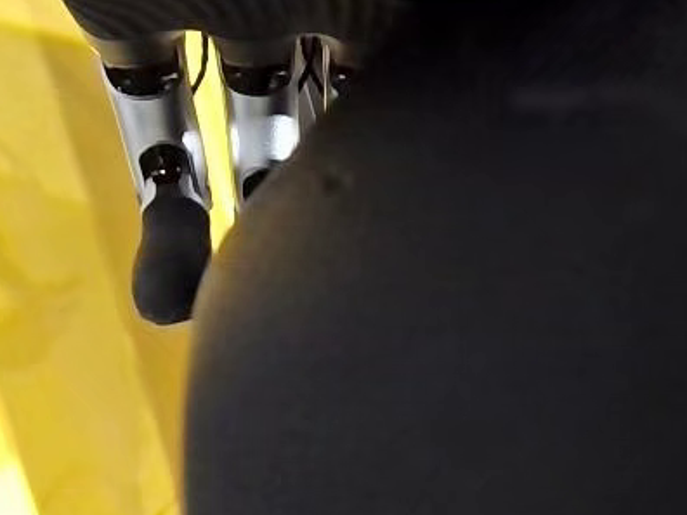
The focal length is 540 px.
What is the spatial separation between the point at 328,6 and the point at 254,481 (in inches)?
2.45

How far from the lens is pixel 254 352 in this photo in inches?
2.53

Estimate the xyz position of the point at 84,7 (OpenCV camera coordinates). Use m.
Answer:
(-0.040, -0.038, 0.084)

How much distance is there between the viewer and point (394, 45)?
0.233 feet

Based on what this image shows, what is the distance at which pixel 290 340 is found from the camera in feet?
0.20

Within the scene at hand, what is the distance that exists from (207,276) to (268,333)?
20 mm

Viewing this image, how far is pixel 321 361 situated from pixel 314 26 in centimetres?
5.0

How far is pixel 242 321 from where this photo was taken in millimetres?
67

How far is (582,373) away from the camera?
0.05m

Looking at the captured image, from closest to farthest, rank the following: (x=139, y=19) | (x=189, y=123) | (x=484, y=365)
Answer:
(x=484, y=365), (x=139, y=19), (x=189, y=123)

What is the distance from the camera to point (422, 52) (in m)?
0.07

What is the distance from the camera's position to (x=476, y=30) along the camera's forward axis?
65 millimetres

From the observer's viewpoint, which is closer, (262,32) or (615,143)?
(615,143)

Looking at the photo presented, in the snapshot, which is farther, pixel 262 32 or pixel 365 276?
pixel 262 32

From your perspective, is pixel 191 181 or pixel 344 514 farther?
pixel 191 181

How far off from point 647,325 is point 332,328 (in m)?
0.03

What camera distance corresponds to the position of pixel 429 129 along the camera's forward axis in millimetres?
63

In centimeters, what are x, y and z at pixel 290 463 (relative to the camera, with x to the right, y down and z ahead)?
(-0.6, 2.3, 5.9)

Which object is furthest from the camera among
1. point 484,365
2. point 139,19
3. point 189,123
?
point 189,123

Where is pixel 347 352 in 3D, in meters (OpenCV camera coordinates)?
(0.000, 0.011, 0.059)

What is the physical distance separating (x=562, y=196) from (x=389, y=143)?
20 mm

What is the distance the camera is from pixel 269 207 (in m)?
0.07

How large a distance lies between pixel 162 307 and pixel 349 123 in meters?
0.06
